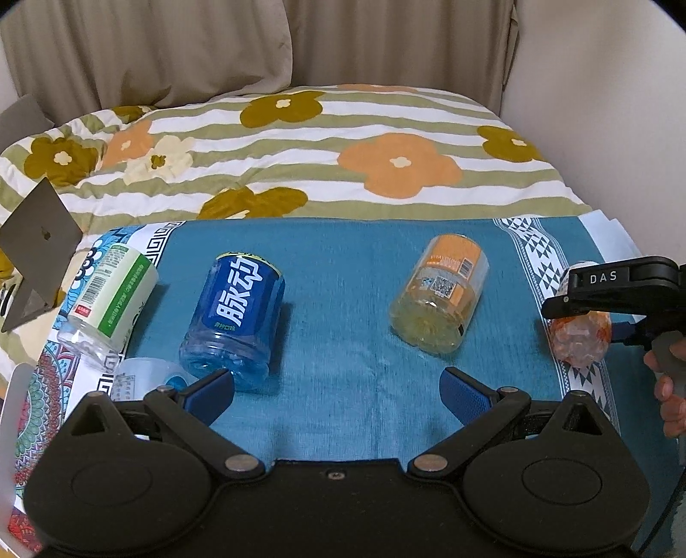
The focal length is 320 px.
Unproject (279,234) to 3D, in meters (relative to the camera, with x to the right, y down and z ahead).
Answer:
(-0.058, -0.066, 0.319)

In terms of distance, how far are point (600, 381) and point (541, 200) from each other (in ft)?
1.58

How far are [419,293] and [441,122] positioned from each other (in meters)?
0.82

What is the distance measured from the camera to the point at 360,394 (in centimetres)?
22.5

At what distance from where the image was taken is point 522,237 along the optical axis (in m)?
0.31

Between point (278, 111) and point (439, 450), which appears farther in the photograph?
point (278, 111)

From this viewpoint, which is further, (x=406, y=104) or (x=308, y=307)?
(x=406, y=104)

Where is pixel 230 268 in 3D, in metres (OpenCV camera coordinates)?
(-0.075, -0.021, 0.216)

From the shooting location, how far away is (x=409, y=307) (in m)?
0.22

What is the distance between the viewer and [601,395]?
0.675 ft

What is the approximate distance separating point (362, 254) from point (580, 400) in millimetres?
242

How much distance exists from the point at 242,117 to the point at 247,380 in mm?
902

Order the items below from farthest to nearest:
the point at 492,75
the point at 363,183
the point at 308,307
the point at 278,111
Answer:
the point at 492,75
the point at 278,111
the point at 363,183
the point at 308,307

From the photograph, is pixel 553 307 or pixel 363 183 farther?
pixel 363 183

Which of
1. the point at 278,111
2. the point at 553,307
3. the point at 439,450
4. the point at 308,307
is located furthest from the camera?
the point at 278,111

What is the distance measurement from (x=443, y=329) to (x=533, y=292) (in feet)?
0.45

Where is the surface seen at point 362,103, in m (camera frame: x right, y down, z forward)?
(0.079, -0.589, 0.837)

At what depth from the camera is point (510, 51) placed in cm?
79.2

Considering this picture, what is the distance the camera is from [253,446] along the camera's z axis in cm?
20.4

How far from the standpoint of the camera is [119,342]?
22.4 cm

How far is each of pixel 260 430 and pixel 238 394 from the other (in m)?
0.03

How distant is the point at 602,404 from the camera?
0.20 meters

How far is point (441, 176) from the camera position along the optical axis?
0.65m
